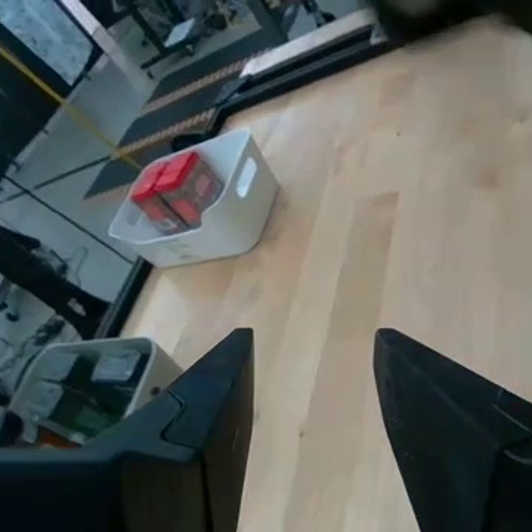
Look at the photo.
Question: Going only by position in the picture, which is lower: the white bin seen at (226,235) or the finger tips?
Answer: The finger tips are lower in the picture.

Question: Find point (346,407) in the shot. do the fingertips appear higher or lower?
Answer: In the shot, the fingertips appear higher than point (346,407).

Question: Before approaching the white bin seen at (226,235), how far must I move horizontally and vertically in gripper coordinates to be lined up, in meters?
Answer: Move the gripper 0.056 m left and 0.092 m down.

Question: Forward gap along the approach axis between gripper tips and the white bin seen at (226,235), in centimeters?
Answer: Approximately 42.7 cm.

